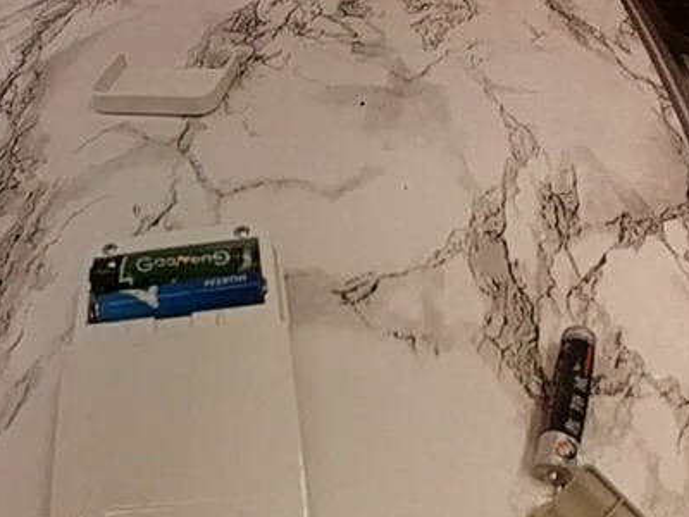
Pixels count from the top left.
The scene depth at pixel (233, 419) is twelve centimetres.
Measured from the camera, pixel (452, 183) is nineteen centimetres away.
In camera coordinates, pixel (462, 216) has a depth of eighteen centimetres.
The camera sees pixel (143, 510) at a depth of ten centimetres.
A straight line from pixel (452, 183) to pixel (279, 99) would be eight centimetres long.
The segment joining pixel (143, 510) and pixel (540, 137) has a length of nineteen centimetres.
